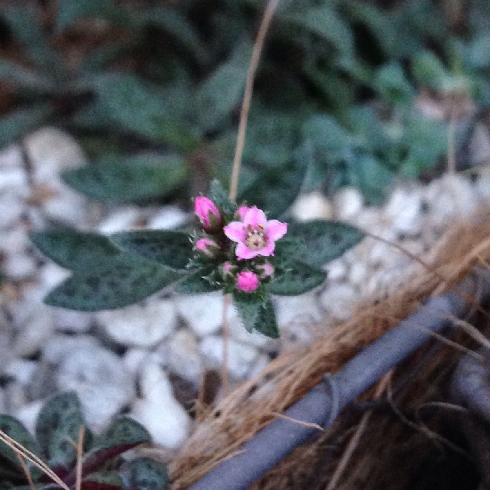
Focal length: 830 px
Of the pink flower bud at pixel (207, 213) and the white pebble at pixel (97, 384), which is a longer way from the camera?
the white pebble
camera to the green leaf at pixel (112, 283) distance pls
17.1cm
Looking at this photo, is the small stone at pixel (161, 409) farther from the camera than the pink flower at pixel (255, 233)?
yes
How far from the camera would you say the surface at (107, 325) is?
18.8cm
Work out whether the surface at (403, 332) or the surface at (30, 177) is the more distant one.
the surface at (30, 177)
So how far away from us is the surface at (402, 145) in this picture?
22.1cm
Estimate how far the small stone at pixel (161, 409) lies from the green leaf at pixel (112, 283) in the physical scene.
2.8cm
